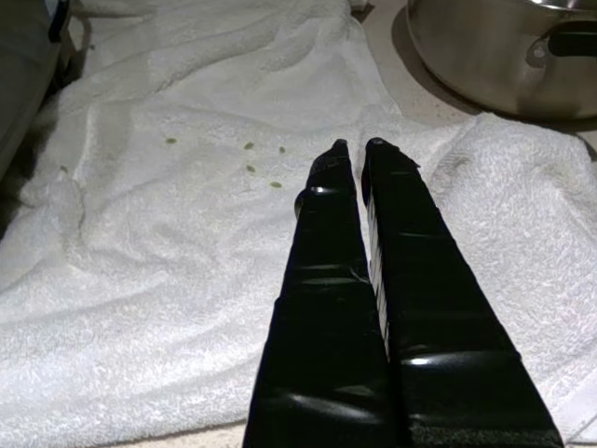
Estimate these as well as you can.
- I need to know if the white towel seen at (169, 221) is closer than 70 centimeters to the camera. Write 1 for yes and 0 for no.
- 1
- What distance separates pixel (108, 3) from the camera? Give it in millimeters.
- Pixel (108, 3) sits about 593 millimeters away.
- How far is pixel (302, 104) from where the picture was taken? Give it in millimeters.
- 493 millimeters or so.
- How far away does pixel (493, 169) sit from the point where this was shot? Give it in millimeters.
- Pixel (493, 169) sits about 334 millimeters away.
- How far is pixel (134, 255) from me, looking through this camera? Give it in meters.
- Roughly 0.389 meters from the viewpoint.
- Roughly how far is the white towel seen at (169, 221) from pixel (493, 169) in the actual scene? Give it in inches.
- That's roughly 8.4 inches.
